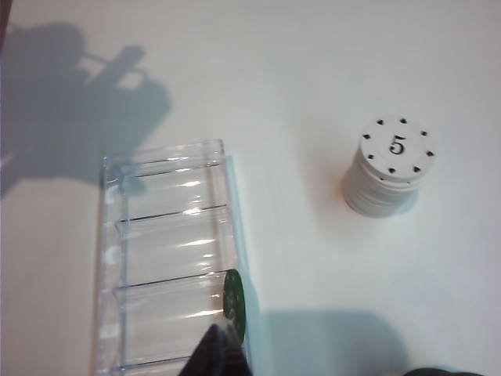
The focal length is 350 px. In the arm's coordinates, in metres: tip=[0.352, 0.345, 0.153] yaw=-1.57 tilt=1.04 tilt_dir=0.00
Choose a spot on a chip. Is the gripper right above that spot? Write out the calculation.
Chip: at (235, 306)
Where the gripper would land: (238, 351)
Error right in the picture ≈ -0.001 m
Error up in the picture ≈ 0.018 m
Picture right, in the arm's axes = (cos(yaw), sin(yaw)) = (cos(-1.57), sin(-1.57)) = (0.001, -1.000)
Picture up, in the arm's axes = (-sin(yaw), cos(yaw)) = (1.000, 0.001)
Move = error right · picture right + error up · picture up = -0.001 · (0.001, -1.000) + 0.018 · (1.000, 0.001) = (0.018, 0.001) m
New position = tip + move = (0.352, 0.345) + (0.018, 0.001) = (0.370, 0.346) m
Distance to move = √(0.018² + 0.001²) = 0.018 m
Lined up (within 0.02 m)? 0.018 < 0.02, so yes
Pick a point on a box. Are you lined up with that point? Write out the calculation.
Box: at (164, 212)
Where the gripper would land: (238, 351)
Error right in the picture ≈ -0.052 m
Error up in the picture ≈ 0.080 m
Picture right, in the arm's axes = (cos(yaw), sin(yaw)) = (cos(-1.57), sin(-1.57)) = (0.001, -1.000)
Picture up, in the arm's axes = (-sin(yaw), cos(yaw)) = (1.000, 0.001)
Move = error right · picture right + error up · picture up = -0.052 · (0.001, -1.000) + 0.080 · (1.000, 0.001) = (0.080, 0.052) m
New position = tip + move = (0.352, 0.345) + (0.080, 0.052) = (0.432, 0.397) m
Distance to move = √(0.080² + 0.052²) = 0.095 m
Lined up (within 0.02 m)? 0.095 ≥ 0.02, so no
